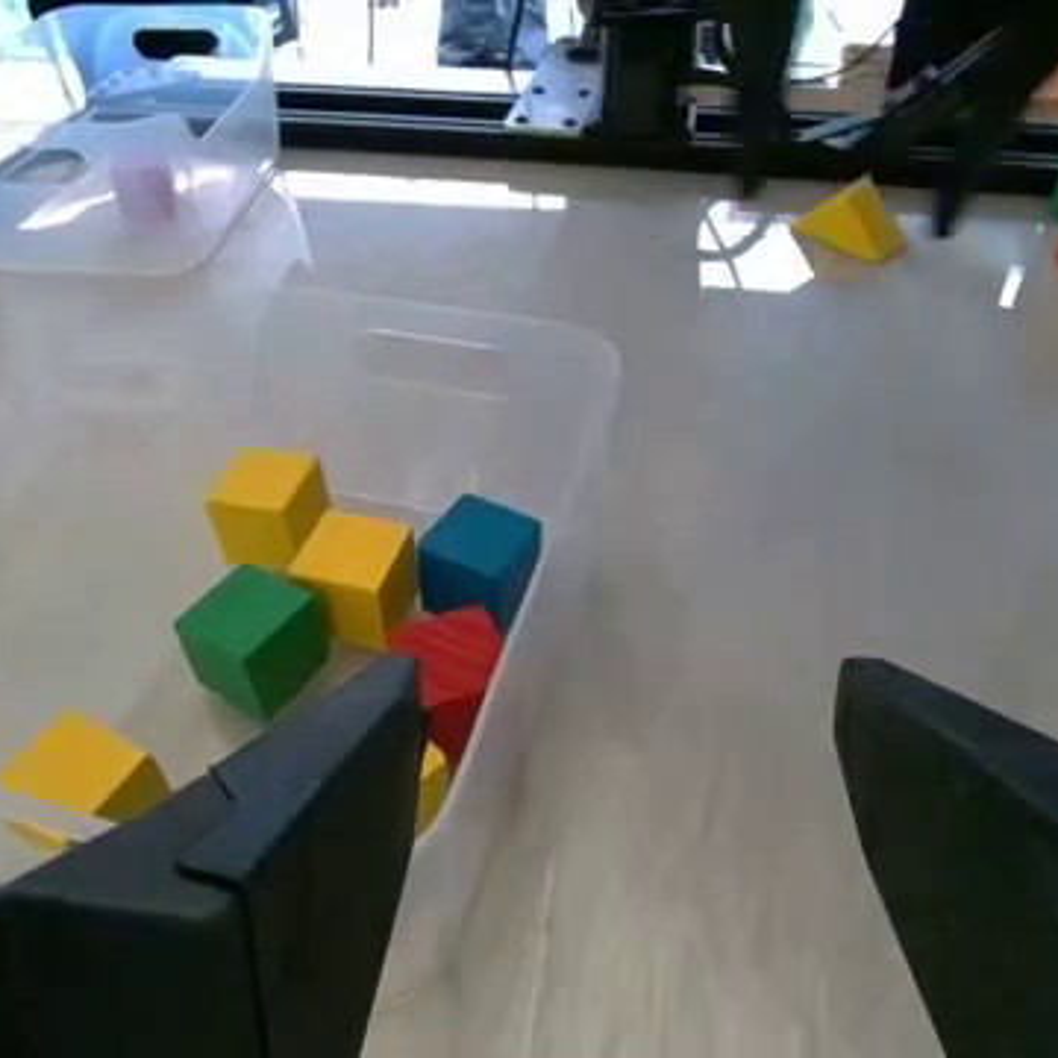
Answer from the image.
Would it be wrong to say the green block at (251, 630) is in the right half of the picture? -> yes
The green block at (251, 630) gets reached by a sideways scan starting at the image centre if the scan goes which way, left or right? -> left
